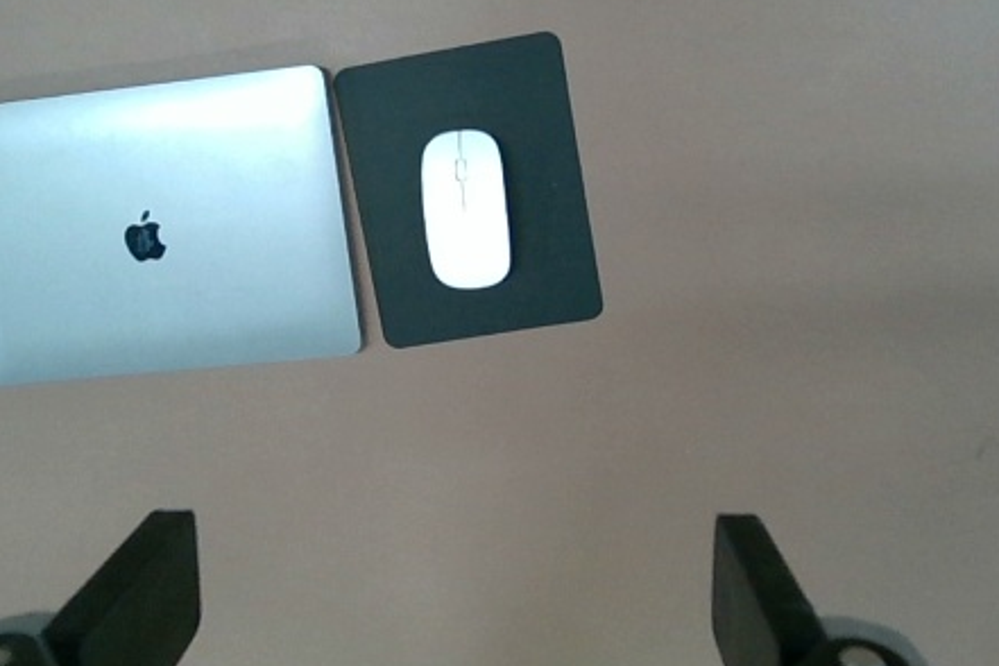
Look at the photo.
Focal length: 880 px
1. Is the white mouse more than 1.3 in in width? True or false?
True.
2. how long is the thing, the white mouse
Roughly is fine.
~4 in.
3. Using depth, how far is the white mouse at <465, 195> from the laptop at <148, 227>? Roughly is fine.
~9 in.
